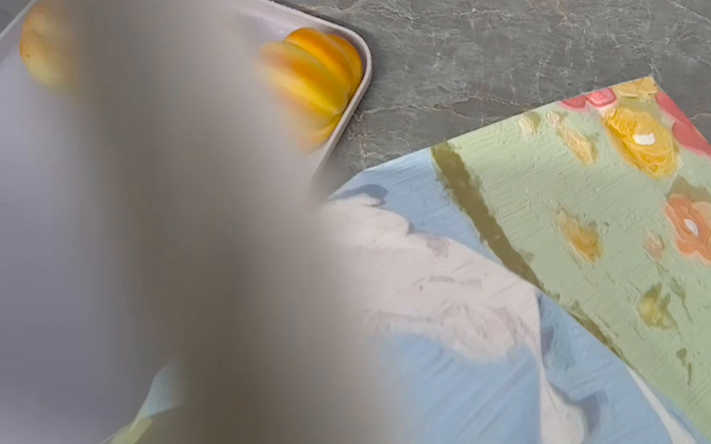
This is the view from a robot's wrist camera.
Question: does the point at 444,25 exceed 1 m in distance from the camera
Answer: No

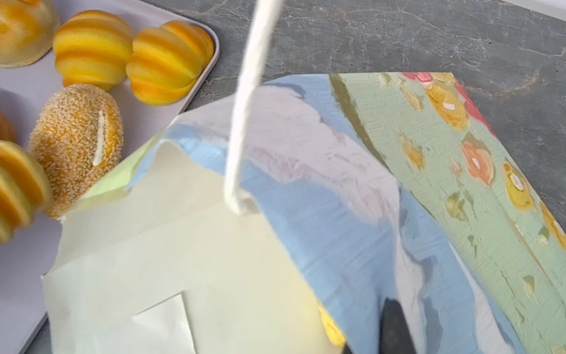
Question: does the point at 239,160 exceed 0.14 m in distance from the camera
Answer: No

